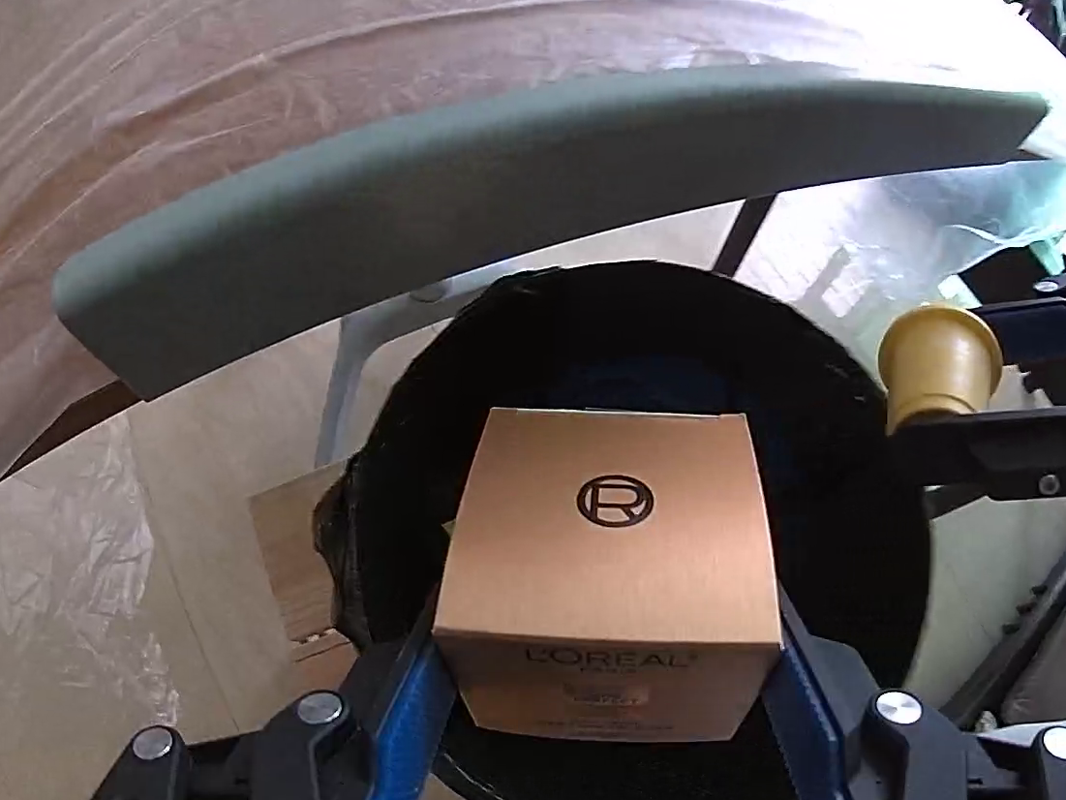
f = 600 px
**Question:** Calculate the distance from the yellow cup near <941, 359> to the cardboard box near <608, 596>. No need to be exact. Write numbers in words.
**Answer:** eleven centimetres

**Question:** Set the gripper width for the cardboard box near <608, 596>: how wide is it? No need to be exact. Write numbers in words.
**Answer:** five centimetres

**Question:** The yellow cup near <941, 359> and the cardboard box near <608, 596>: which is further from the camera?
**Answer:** the yellow cup

